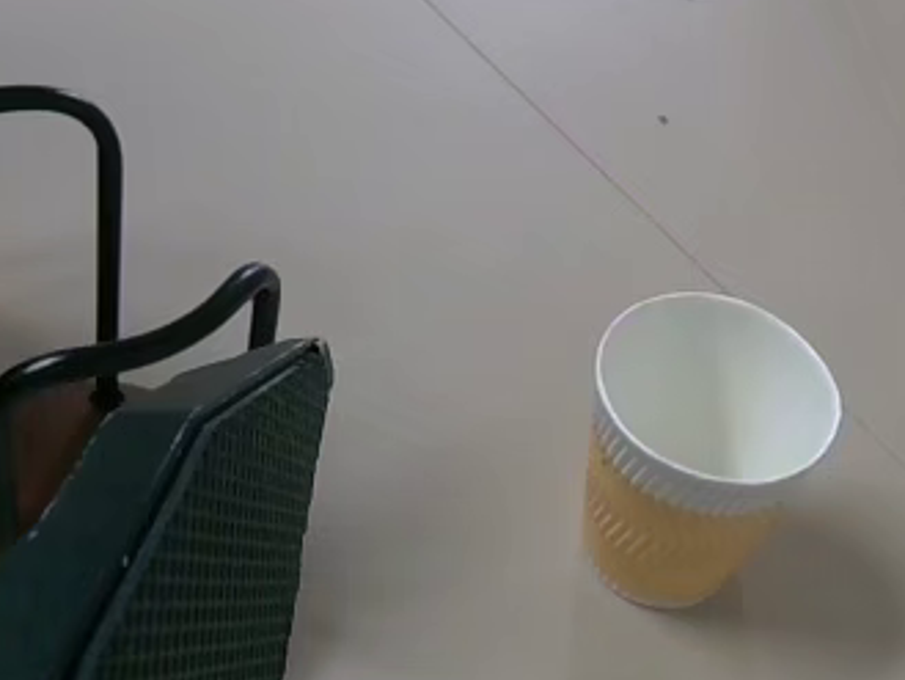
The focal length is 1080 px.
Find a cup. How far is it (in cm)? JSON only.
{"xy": [716, 411], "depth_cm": 34.0}
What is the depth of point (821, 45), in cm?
63.6
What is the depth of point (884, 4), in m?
0.70
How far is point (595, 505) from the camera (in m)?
0.33
